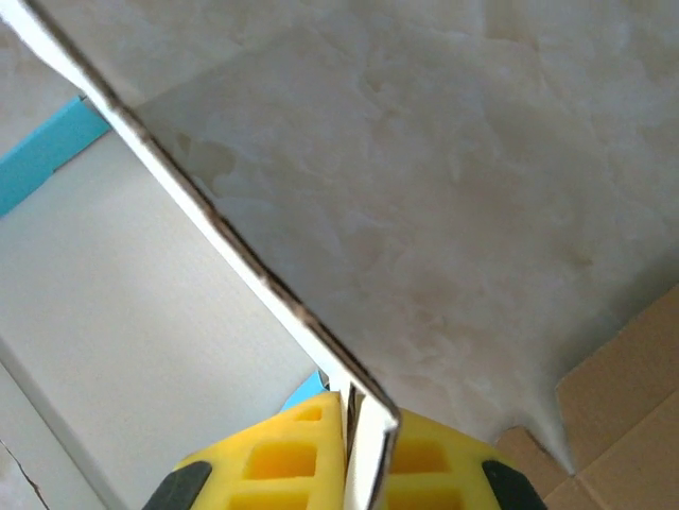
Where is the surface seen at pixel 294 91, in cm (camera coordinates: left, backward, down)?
(2.7, -24.5, -9.8)

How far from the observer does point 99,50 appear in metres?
0.251

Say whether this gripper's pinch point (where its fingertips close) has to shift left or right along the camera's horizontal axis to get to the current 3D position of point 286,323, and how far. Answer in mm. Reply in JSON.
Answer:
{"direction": "left", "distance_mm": 28}

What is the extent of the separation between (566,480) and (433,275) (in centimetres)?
12.3

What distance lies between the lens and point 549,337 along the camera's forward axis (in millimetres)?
222

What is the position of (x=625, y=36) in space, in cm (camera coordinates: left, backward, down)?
(-16.9, -24.5, -13.2)

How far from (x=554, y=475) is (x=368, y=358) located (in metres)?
0.110

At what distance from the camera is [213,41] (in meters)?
0.250

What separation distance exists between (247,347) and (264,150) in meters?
0.111

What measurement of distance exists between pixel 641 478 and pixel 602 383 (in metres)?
0.052

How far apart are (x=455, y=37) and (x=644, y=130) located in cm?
12.1

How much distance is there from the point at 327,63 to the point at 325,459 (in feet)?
0.767

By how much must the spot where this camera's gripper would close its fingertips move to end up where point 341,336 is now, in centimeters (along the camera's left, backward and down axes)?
(0.0, -13.2, 0.6)

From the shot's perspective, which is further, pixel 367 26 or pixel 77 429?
pixel 367 26

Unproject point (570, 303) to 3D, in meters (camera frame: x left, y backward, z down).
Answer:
(-0.125, -0.225, 0.024)

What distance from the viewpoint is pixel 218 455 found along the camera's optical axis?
0.066 metres

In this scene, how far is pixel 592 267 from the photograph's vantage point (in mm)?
227

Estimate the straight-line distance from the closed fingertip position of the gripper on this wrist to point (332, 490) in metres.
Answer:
0.035

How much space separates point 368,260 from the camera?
9.06 inches

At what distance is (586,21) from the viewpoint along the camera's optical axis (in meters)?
0.246

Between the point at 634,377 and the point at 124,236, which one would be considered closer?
the point at 634,377

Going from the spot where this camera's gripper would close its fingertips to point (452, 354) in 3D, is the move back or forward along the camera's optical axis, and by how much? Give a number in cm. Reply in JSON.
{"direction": "forward", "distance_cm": 12.9}

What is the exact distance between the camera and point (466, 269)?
0.228 metres

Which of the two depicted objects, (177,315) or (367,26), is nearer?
(177,315)

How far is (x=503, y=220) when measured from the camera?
23.2 centimetres
